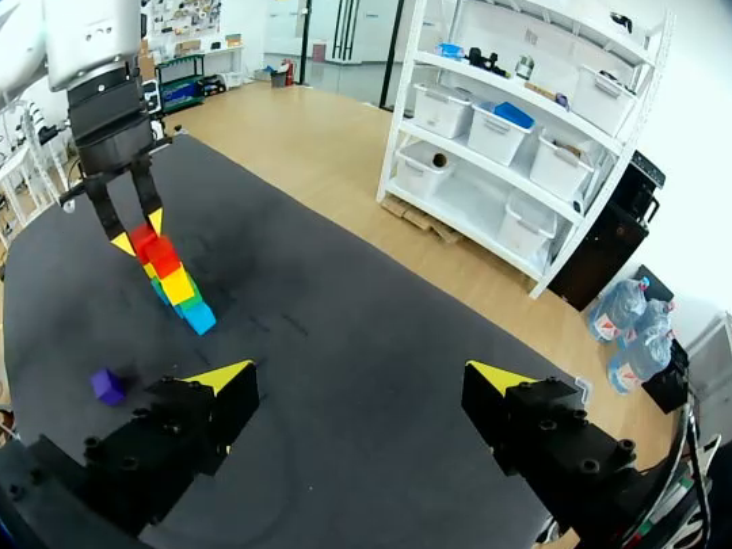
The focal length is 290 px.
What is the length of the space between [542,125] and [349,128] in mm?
1772

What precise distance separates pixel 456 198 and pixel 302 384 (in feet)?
4.996

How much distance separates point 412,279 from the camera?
41.9 cm

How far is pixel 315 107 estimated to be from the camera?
2710 mm

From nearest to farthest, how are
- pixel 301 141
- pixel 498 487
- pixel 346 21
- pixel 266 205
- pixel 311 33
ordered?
pixel 498 487, pixel 266 205, pixel 301 141, pixel 346 21, pixel 311 33

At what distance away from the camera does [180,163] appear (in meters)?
0.559

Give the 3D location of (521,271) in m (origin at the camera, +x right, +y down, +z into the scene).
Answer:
(0.899, -0.011, 1.494)

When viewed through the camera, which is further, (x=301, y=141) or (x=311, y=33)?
(x=311, y=33)

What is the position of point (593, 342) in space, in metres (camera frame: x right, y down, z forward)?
(1.271, 0.395, 1.205)

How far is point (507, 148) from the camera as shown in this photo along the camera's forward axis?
1.096 m

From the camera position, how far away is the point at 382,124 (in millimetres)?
2622

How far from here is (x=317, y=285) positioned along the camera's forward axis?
0.390m

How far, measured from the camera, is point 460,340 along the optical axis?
359mm

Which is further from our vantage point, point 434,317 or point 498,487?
point 434,317

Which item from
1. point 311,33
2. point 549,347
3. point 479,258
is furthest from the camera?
point 311,33

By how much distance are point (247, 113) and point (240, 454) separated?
3130mm

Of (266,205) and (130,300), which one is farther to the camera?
(266,205)

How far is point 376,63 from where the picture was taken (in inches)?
103.47

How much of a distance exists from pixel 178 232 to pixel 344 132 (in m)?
2.298

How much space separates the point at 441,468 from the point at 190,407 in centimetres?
28.3

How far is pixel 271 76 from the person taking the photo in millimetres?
3017

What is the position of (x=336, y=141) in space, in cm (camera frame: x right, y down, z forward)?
(-24.7, -110.7, 220.6)

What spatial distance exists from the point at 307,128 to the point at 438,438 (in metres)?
2.628
